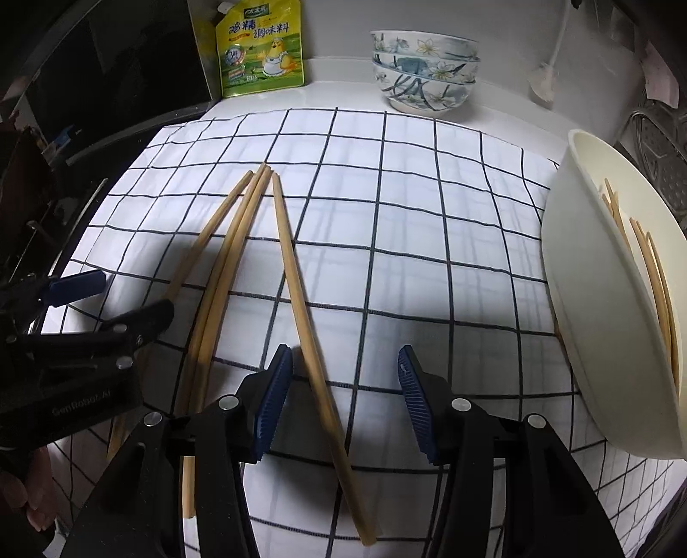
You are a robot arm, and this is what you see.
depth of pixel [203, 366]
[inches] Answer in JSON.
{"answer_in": 4.8}
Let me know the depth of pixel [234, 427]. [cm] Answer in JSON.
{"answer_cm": 6.8}
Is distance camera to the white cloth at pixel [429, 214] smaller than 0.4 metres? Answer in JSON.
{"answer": true}
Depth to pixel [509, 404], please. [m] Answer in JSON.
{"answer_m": 0.115}
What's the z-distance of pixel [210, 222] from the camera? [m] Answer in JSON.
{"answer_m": 0.164}
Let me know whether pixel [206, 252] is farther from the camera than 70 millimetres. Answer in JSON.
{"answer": true}
